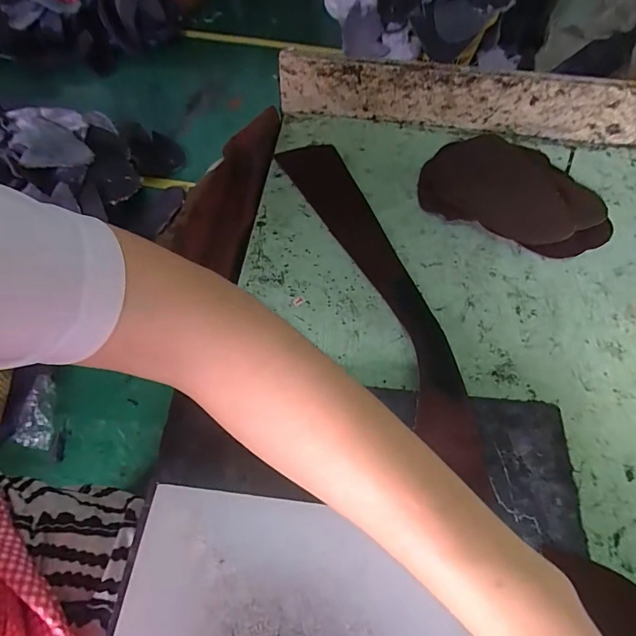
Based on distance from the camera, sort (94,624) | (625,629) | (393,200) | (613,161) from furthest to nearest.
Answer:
(613,161) → (393,200) → (94,624) → (625,629)

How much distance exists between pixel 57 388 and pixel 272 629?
3.483 ft

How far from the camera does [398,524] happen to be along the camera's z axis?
0.581 ft

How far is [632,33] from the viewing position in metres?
1.718

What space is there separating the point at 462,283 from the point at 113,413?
983 millimetres

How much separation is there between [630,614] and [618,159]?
491 mm

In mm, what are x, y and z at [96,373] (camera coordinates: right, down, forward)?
(-576, 144, 1109)

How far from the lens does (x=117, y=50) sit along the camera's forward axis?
6.439 ft

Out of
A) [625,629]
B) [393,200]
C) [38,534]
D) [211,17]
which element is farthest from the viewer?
[211,17]

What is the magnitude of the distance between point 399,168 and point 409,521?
16.71 inches

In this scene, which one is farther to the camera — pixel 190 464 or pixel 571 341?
pixel 571 341

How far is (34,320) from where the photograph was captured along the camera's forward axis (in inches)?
7.05

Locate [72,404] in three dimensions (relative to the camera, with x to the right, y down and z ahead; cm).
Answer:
(-62.0, 22.0, 107.9)

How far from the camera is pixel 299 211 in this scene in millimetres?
466

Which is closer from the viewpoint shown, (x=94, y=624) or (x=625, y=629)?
(x=625, y=629)

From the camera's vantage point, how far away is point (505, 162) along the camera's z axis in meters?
0.460

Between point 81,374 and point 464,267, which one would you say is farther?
point 81,374

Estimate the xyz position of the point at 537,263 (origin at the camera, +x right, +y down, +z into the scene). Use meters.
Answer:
(0.225, -0.056, 0.439)

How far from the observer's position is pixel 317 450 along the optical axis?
18.8 cm

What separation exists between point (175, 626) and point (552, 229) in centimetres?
45.7

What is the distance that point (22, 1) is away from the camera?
183.1 centimetres

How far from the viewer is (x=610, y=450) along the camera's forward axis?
34.1 cm

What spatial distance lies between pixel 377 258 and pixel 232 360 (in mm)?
279
